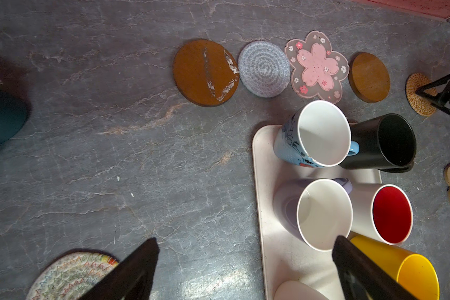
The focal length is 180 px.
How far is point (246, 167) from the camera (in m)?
0.306
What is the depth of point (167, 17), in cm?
30.7
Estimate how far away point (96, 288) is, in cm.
6.4
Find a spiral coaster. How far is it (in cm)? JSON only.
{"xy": [264, 66], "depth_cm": 33.6}
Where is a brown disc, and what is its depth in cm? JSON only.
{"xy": [206, 70], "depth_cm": 30.0}
